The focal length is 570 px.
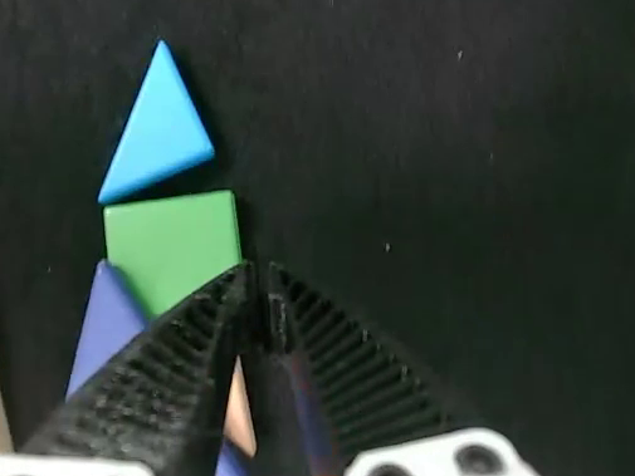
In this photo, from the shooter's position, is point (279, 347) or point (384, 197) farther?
point (384, 197)

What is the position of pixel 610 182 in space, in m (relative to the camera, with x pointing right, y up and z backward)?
(0.084, 0.016, -0.165)

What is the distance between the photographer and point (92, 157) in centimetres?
16.6

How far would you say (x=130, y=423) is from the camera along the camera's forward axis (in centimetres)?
8.7

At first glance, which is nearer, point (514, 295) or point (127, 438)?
point (127, 438)

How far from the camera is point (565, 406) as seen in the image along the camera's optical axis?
0.535 feet

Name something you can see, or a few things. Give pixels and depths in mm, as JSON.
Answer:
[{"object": "green square", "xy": [171, 241], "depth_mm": 158}]

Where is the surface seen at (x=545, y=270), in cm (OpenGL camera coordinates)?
(6.4, -0.9, -16.5)

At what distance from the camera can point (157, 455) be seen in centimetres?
8.2

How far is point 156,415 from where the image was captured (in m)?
0.089

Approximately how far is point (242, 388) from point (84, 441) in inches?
3.03

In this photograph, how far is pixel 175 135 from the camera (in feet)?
0.517

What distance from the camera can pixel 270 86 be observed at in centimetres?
16.6

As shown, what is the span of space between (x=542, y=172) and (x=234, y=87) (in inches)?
3.66

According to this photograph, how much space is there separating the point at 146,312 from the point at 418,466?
0.098 meters

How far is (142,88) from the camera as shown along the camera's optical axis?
6.21 inches

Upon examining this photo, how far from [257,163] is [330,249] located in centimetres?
3.3

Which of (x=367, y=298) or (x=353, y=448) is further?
(x=367, y=298)
